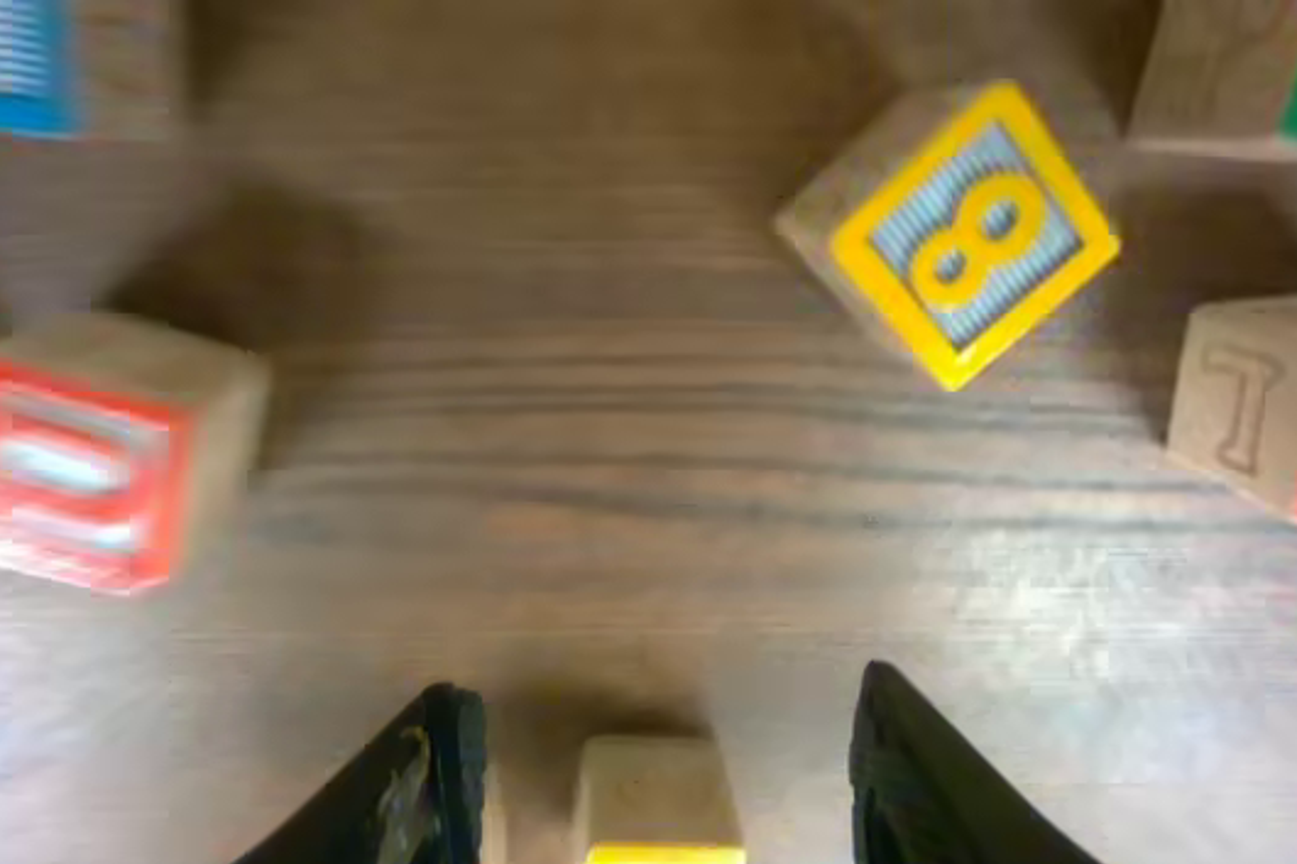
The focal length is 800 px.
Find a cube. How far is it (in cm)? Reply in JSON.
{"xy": [945, 228], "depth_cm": 10.5}
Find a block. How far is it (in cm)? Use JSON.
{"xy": [104, 407], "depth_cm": 10.7}
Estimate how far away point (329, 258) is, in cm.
13.1
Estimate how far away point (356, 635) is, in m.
0.157
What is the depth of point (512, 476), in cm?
14.7
